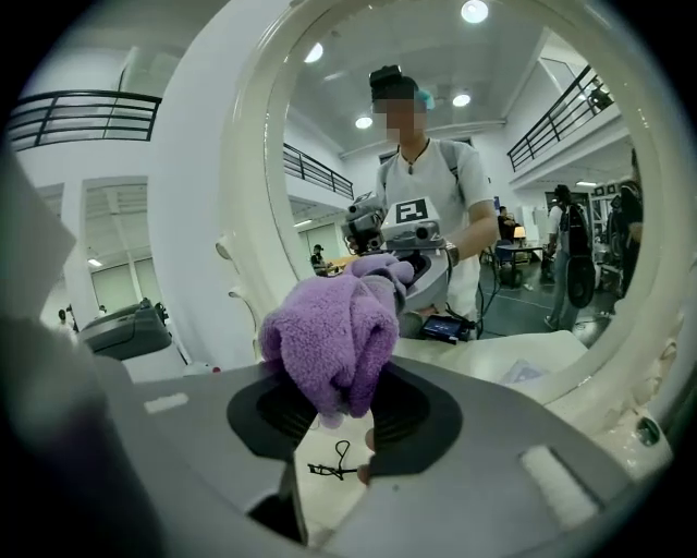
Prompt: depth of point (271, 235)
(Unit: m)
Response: 0.166

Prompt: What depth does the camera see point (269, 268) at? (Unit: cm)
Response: 15.9

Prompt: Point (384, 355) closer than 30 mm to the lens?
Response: Nope.

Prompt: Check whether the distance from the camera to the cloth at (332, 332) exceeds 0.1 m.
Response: Nope.

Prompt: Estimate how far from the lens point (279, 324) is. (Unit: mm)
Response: 75

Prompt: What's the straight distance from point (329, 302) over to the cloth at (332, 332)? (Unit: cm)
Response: 1.7

